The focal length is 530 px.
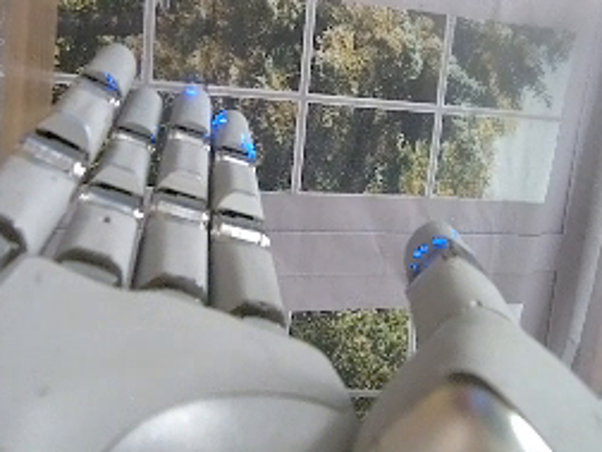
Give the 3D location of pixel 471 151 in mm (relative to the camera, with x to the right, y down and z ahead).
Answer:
(239, -101, 778)

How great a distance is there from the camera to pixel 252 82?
0.652 meters

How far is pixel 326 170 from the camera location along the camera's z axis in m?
0.715

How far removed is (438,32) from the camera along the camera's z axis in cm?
71.3

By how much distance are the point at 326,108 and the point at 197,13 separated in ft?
0.653

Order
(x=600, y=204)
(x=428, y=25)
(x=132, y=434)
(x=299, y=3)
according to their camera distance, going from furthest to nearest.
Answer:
(x=600, y=204), (x=428, y=25), (x=299, y=3), (x=132, y=434)

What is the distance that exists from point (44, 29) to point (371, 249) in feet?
1.609

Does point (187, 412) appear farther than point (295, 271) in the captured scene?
No

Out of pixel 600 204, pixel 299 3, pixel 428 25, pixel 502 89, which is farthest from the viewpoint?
pixel 600 204

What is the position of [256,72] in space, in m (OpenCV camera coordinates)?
(-0.058, -0.178, 0.651)

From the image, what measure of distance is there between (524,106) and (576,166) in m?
0.132

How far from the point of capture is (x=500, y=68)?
29.68 inches

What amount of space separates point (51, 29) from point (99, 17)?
0.216ft

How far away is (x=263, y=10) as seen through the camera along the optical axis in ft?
2.081

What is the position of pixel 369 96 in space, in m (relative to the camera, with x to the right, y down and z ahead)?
(0.087, -0.161, 0.708)

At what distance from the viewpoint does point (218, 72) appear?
2.085 feet

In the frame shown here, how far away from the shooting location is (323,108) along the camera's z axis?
69.2cm

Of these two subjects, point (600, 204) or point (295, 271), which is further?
point (600, 204)

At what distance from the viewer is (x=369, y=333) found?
0.801 metres

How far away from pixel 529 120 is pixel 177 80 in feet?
1.659

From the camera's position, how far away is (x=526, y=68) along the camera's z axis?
766 millimetres

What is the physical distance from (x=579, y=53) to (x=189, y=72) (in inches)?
21.95

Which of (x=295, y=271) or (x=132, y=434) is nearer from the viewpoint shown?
(x=132, y=434)
